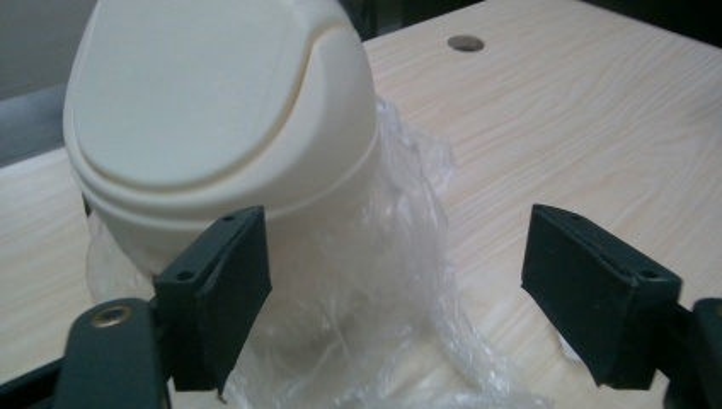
the bin at <222, 109> depth value (inches) = 5.0
camera-to-pixel <152, 392> distance (inches) = 1.9
pixel <453, 108> camera distance (inches) = 15.7
real distance pixel <283, 229> to the bin at <222, 109> (inches) = 1.8
pixel <2, 132> distance from lens (inches) = 56.7
foreground pick, pixel <283, 229> vs pixel <487, 109> = pixel <283, 229>
farther from camera (pixel <74, 179> vs pixel <9, 285>) = pixel <74, 179>
